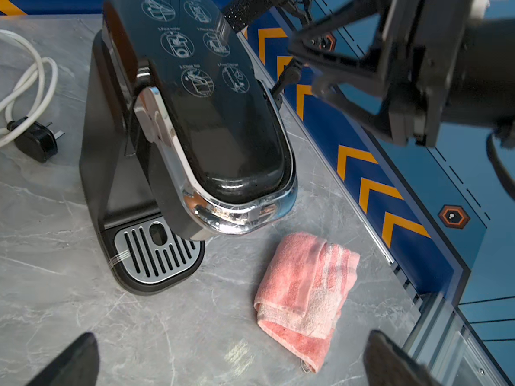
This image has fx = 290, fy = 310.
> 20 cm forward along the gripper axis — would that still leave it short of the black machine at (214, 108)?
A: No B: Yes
A
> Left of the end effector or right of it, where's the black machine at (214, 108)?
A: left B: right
A
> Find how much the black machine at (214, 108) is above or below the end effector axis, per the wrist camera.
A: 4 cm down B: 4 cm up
B
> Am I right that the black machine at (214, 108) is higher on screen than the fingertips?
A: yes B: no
A
